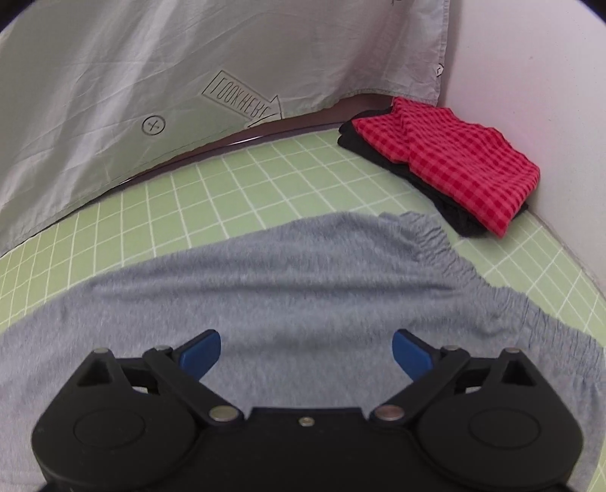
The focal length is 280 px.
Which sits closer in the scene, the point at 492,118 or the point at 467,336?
the point at 467,336

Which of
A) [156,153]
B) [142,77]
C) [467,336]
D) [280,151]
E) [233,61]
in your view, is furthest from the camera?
[280,151]

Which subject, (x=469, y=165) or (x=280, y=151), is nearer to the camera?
(x=469, y=165)

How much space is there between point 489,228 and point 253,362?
26.5cm

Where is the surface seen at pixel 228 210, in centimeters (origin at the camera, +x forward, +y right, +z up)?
(31.3, -9.2, 6.2)

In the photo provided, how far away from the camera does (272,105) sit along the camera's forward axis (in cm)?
37.3

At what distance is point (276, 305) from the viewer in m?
0.227

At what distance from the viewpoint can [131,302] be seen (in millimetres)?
234

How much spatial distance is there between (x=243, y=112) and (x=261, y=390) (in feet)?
1.172

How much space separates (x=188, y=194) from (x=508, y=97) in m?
0.495

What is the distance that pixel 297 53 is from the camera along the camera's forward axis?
317 mm

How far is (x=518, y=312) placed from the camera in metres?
0.217

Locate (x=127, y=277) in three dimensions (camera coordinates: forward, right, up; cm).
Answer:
(24.7, -18.5, -1.3)

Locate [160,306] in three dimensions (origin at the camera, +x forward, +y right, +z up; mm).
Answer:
(233, -136, -38)

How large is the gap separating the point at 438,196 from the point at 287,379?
266mm

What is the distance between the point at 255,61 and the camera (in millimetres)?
297

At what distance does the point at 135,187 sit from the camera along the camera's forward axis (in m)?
0.347

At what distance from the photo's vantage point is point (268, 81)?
0.335m

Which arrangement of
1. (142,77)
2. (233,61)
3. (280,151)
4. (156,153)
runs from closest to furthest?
1. (142,77)
2. (233,61)
3. (156,153)
4. (280,151)

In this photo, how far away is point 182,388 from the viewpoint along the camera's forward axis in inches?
2.68

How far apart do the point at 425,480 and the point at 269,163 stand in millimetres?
391

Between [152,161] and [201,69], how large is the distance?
0.145m

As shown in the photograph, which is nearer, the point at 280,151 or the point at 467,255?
the point at 467,255
